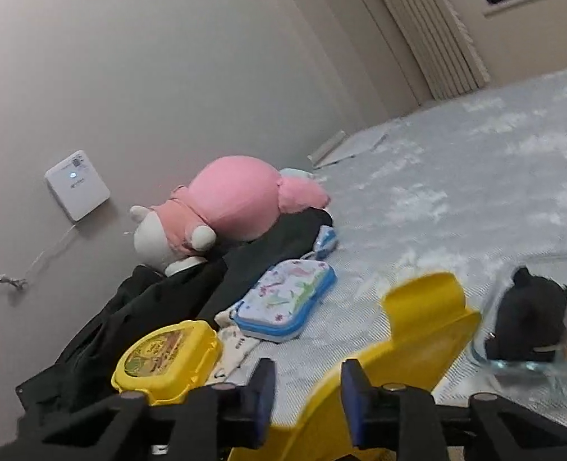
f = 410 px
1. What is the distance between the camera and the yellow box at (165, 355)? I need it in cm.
57.9 centimeters
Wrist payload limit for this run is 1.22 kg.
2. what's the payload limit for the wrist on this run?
The wrist payload limit is 1.22 kg.
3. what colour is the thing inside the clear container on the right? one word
Black
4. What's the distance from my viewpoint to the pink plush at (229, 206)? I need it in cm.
95.6 centimeters
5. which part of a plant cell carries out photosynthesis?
the chloroplast
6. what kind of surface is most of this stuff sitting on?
It's a grey surface with a mottled, whitish pattern.
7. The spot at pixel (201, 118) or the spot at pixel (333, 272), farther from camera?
the spot at pixel (201, 118)
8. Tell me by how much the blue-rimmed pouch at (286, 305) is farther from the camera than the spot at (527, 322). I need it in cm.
30.8 centimeters
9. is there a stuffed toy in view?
yes, there is
